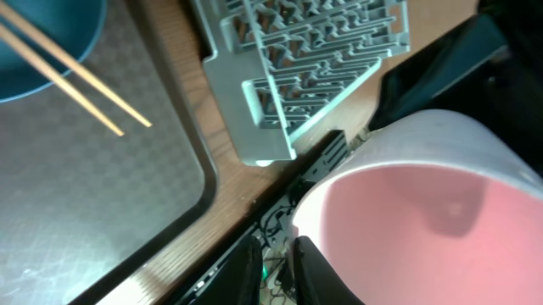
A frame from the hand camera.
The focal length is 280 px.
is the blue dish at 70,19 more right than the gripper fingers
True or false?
false
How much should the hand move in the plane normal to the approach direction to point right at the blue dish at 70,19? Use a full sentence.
In the tool frame, pointing the fingers straight at the blue dish at 70,19 calls for a shift of 0.17 m to the left and 0.07 m up.
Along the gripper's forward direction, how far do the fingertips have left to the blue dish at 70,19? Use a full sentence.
The blue dish at 70,19 lies ahead of the gripper tips, along the gripper axis, by 0.19 m.
